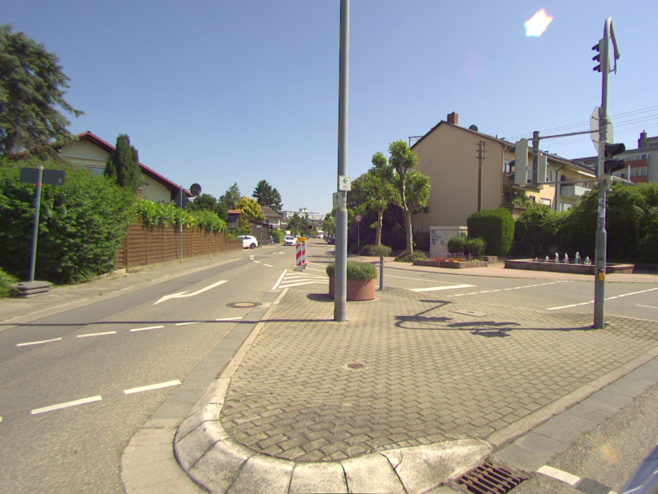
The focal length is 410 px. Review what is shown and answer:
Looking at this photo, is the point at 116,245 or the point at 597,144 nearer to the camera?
the point at 597,144

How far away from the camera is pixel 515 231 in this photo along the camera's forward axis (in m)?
32.2

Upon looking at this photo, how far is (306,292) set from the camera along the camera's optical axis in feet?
35.4

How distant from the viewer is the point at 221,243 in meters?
30.1

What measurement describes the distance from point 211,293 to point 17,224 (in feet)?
17.3

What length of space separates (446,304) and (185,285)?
25.7 ft

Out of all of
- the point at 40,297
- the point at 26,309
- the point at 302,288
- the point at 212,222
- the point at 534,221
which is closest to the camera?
the point at 26,309

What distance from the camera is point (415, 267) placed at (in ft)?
74.2

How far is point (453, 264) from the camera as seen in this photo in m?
21.8

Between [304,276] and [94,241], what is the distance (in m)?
7.26

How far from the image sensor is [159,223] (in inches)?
722

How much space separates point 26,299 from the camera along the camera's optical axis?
9.37 metres

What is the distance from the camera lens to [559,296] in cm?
1147

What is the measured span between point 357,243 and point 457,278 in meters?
24.7

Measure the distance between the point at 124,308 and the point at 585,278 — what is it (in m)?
17.9

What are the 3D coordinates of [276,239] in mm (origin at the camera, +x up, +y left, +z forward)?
(1312, 9523, 74457)

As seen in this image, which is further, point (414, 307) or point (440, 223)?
point (440, 223)

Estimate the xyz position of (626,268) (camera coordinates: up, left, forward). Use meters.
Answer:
(-1.11, -15.87, 21.21)

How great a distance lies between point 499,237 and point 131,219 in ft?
80.2

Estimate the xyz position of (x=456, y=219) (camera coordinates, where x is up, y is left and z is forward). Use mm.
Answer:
(2452, -11826, 37209)

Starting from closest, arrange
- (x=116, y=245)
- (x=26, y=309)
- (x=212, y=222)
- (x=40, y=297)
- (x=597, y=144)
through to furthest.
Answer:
1. (x=597, y=144)
2. (x=26, y=309)
3. (x=40, y=297)
4. (x=116, y=245)
5. (x=212, y=222)

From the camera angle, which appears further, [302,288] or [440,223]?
[440,223]

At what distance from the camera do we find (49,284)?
1192 centimetres
